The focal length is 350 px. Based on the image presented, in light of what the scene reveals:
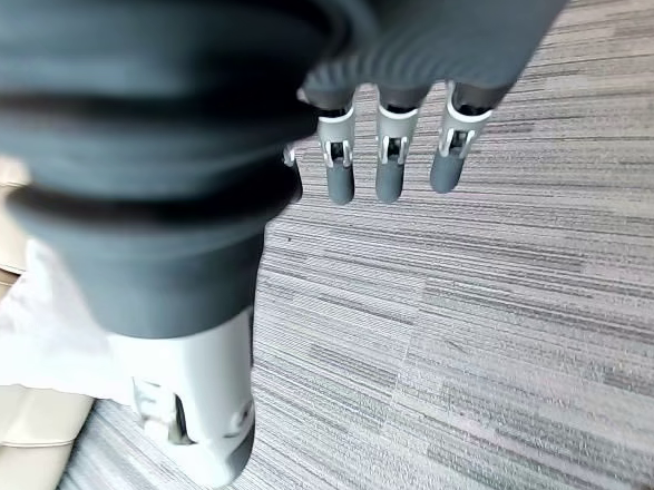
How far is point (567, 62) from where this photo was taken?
0.739m

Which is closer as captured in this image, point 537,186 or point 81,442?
point 537,186

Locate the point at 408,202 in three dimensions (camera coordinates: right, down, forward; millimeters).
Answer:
(180, -93, 794)

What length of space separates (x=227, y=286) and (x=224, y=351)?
18mm

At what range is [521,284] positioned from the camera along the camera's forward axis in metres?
0.617

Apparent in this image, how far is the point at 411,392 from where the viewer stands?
633 millimetres

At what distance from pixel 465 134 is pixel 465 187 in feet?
2.113

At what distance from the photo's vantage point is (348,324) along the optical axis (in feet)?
2.443

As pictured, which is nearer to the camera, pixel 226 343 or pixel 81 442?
pixel 226 343

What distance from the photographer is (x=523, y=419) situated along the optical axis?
1.773 ft

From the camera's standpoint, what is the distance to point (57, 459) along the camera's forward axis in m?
0.968

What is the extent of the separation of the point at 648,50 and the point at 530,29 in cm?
86.0

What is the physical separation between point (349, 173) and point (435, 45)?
8.4cm

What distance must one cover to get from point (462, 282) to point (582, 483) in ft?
1.116

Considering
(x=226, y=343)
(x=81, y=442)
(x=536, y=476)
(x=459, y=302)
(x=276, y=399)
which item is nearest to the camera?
(x=226, y=343)

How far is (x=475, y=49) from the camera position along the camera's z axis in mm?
80

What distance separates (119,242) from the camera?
0.060m

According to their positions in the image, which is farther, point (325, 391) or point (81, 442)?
point (81, 442)

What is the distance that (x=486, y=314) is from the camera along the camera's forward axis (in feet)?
2.054

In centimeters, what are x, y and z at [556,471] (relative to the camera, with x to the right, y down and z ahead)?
(33.2, 32.9, 49.6)

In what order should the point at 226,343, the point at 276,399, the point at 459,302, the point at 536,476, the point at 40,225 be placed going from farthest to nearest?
the point at 276,399 > the point at 459,302 > the point at 536,476 > the point at 226,343 > the point at 40,225

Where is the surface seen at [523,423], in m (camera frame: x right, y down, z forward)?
(0.305, 0.279, 0.538)

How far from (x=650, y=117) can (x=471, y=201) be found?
307mm
